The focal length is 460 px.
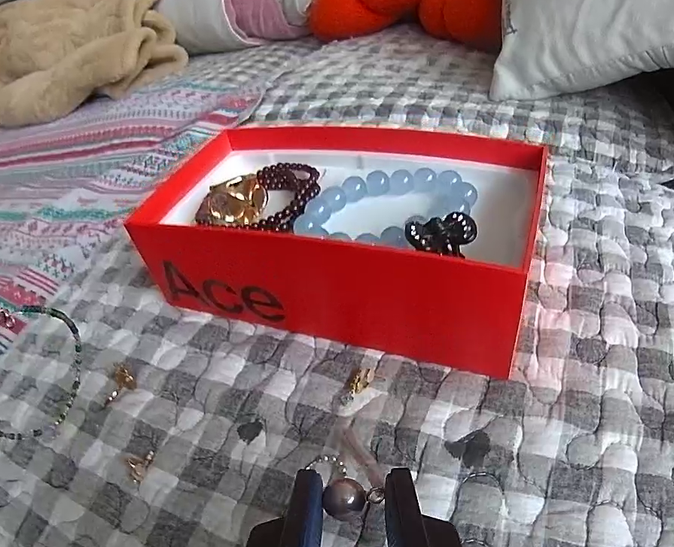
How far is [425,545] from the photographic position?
0.08 meters

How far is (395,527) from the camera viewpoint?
0.289ft

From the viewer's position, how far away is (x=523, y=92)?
0.40 m

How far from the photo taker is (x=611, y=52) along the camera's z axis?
0.31 metres

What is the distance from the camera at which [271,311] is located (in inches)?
8.14

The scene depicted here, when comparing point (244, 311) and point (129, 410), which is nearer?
point (129, 410)

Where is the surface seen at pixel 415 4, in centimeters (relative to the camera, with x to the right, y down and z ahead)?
(11.5, -43.6, 63.9)

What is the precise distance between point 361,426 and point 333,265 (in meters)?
0.06

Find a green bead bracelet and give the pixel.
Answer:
(62, 378)

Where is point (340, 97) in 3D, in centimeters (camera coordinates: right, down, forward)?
(0.2, -18.7, 46.5)

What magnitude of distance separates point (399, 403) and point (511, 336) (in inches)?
2.01

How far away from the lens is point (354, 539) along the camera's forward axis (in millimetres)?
135

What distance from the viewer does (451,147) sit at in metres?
0.21

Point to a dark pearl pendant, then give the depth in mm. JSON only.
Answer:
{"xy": [338, 499], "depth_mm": 119}

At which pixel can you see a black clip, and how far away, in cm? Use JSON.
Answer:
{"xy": [442, 232], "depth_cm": 16.1}

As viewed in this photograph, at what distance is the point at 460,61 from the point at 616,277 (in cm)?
42.5

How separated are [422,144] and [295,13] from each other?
0.71 metres

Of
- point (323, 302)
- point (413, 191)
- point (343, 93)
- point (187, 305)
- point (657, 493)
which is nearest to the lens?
point (657, 493)

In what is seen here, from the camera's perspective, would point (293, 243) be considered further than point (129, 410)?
No

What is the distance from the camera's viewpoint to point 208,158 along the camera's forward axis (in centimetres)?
25.4
